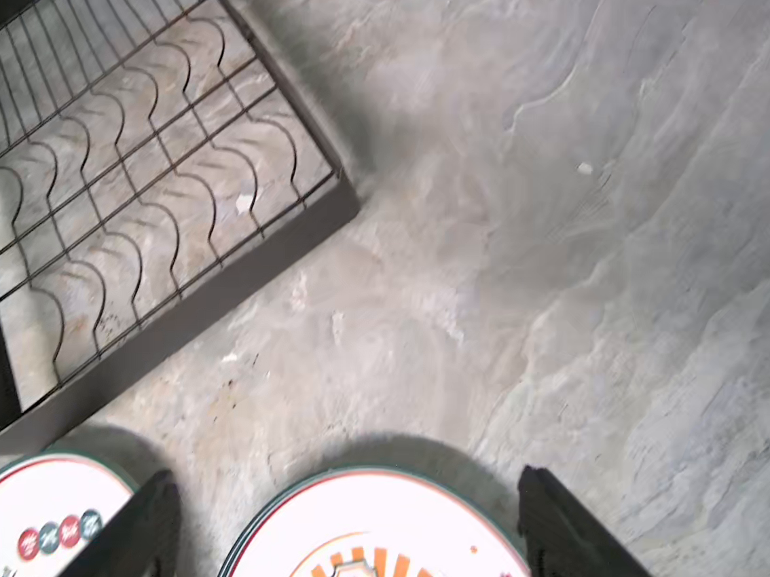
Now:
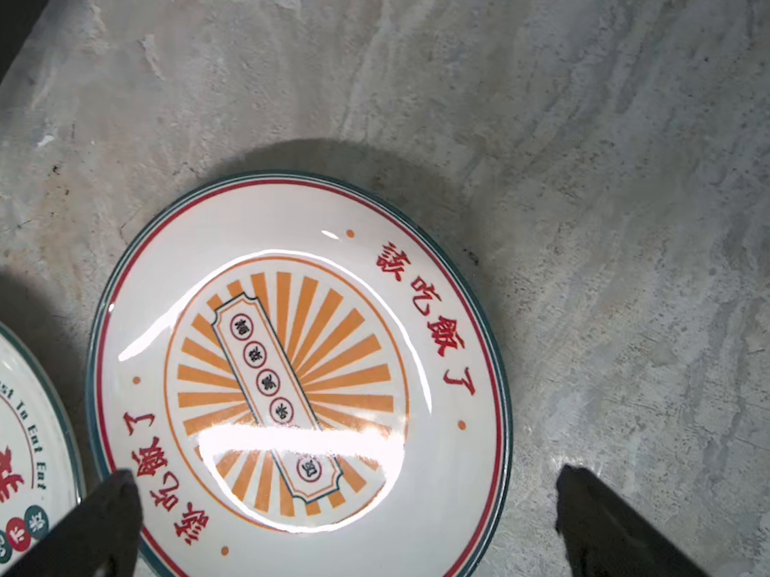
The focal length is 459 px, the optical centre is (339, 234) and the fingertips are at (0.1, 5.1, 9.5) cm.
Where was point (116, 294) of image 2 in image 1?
[257, 531]
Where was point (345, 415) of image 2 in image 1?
out of view
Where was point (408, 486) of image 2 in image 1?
out of view
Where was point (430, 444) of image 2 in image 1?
out of view
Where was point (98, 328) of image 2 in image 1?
[233, 559]
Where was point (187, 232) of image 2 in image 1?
[332, 491]
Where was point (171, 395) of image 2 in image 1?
out of view
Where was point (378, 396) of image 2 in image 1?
out of view
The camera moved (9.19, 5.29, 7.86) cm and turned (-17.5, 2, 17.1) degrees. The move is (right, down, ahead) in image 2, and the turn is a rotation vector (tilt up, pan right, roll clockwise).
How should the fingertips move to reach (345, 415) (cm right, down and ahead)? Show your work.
In image 1: out of view, so can't triangulate
Depth by eye ≈ 21.8 cm
Right of the camera ≈ 0.3 cm
Down from the camera ≈ 8.0 cm
Offset = (right, down, depth) − fingertips = (0.3, 8.0, 21.8) − (0.1, 5.1, 9.5) = (0.2, 2.9, 12.3) cm
Between the fingers? no
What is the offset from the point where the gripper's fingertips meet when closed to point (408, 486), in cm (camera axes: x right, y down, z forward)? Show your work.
In image 1: out of view, so can't triangulate
Depth by eye ≈ 20.6 cm
Right of the camera ≈ 3.1 cm
Down from the camera ≈ 10.6 cm
Offset = (right, down, depth) − fingertips = (3.1, 10.6, 20.6) − (0.1, 5.1, 9.5) = (3.0, 5.5, 11.1) cm
Between the fingers? no
